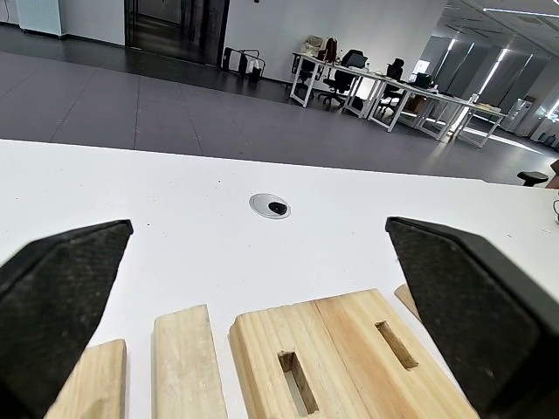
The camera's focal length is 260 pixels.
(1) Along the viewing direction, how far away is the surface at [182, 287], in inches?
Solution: The depth is 9.0in.
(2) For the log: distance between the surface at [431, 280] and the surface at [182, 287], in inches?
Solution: About 8.0in.
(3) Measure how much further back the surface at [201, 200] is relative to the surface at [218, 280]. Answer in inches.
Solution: My estimate is 3.8in.
